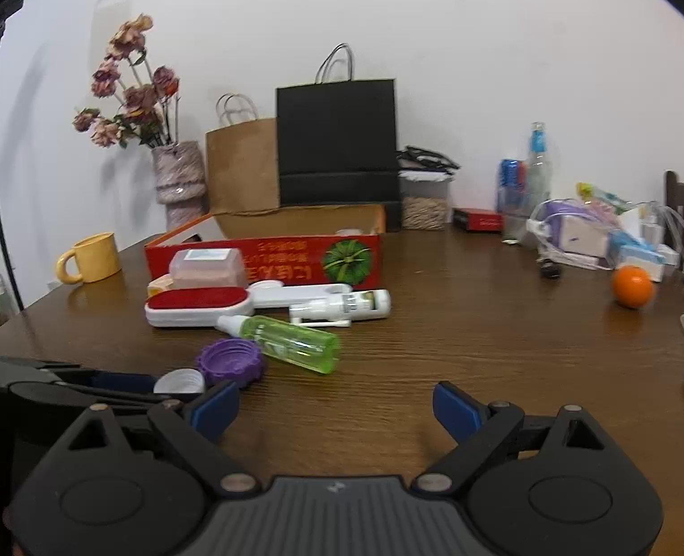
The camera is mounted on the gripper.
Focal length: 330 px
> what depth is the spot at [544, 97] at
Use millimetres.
It's about 616 mm away.
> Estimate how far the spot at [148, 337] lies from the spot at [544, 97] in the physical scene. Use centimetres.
Around 92.1 cm, point to point.
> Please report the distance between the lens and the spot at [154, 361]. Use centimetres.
Approximately 27.7 cm.
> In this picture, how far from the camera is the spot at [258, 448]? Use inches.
That's 7.4 in.
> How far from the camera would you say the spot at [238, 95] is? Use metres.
0.725 m from the camera.
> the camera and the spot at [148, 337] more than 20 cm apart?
Yes
